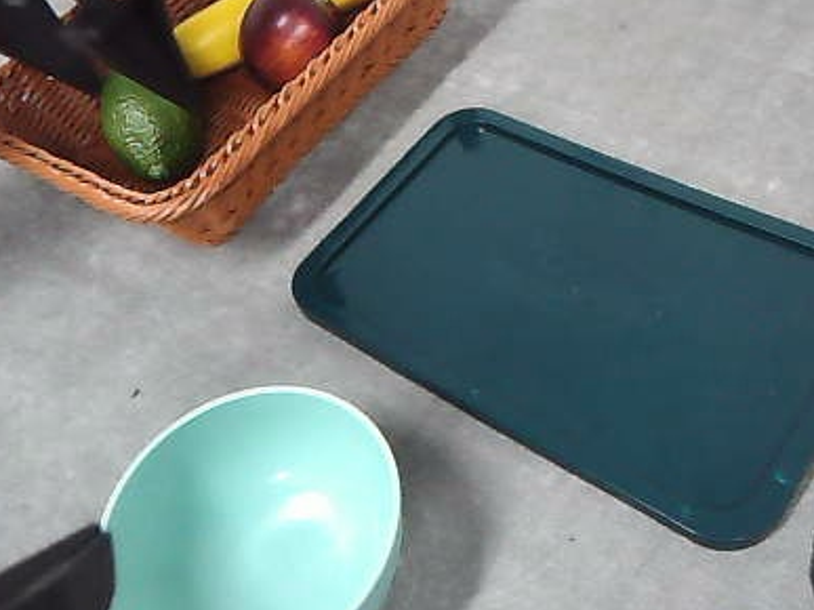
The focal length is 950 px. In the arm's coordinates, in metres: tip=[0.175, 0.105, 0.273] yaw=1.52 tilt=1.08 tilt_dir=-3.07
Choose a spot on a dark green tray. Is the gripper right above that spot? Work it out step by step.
Dark green tray: at (602, 316)
Going straight down, the gripper lands: below the picture
Gap right in the picture ≈ 0.013 m
Gap up in the picture ≈ 0.233 m
Picture right, in the arm's axes = (cos(yaw), sin(yaw)) = (cos(1.52), sin(1.52)) = (0.051, 0.999)
Picture up, in the arm's axes = (-sin(yaw), cos(yaw)) = (-0.999, 0.051)
Move = gap right × picture right + gap up × picture up = 0.013 × (0.051, 0.999) + 0.233 × (-0.999, 0.051) = (-0.232, 0.025) m
Target = tip + move = (0.175, 0.105) + (-0.232, 0.025) = (-0.057, 0.130) m
Length of the move = √((-0.232)² + 0.025²) = 0.233 m
Lined up (within 0.02 m)? 0.233 ≥ 0.02, so no
